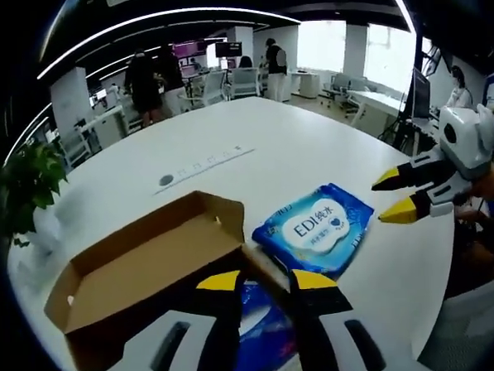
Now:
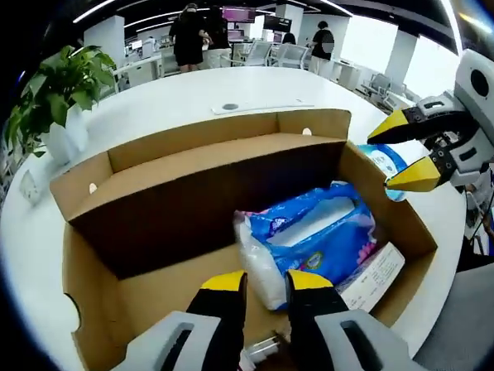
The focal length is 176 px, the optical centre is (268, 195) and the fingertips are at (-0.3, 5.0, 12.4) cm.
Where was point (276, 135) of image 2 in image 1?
[198, 221]
